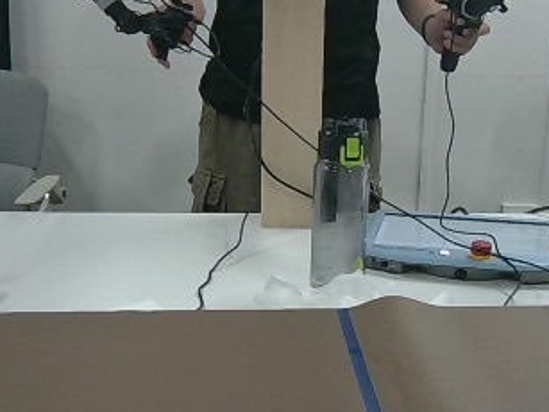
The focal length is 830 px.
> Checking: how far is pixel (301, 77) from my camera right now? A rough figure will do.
1314 mm
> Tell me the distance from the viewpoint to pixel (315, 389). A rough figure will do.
608 mm
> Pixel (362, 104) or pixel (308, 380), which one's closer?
Pixel (308, 380)
